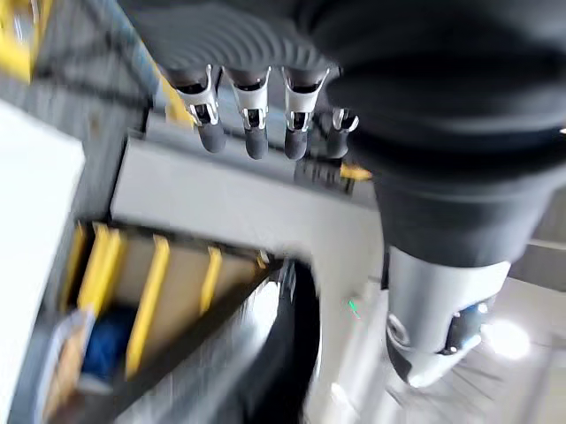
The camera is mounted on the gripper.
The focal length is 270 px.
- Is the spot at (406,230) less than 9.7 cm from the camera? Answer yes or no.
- yes
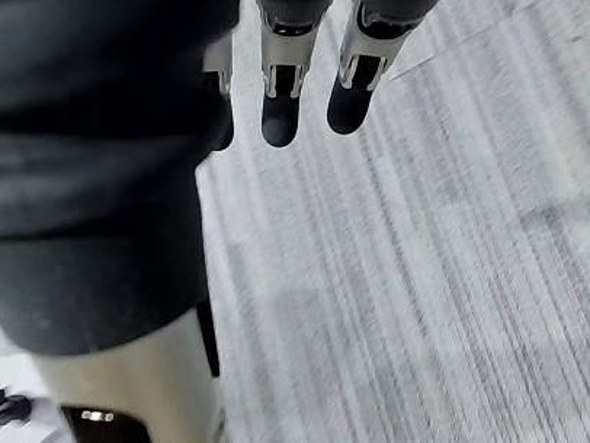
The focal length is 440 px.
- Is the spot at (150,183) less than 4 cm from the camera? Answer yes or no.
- no
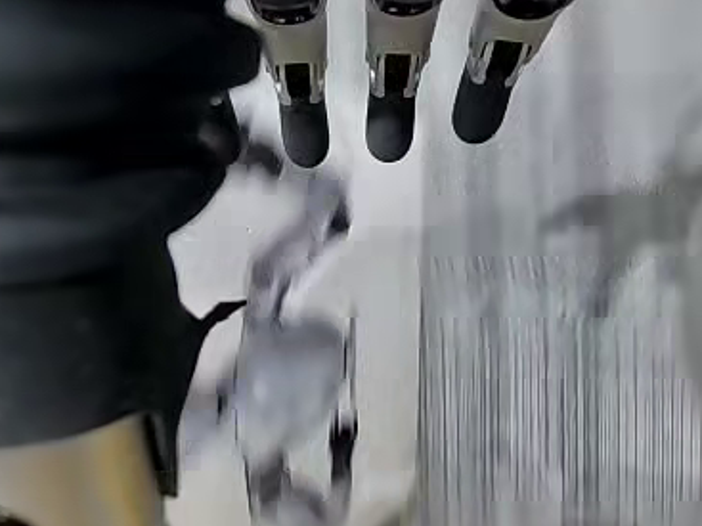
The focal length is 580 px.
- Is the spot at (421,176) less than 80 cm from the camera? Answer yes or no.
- yes
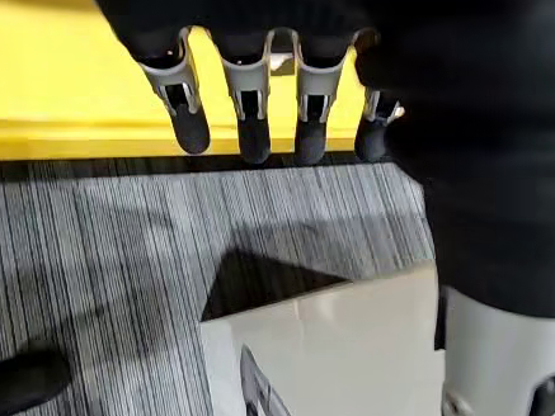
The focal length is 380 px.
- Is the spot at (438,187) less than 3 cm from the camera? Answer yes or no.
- no
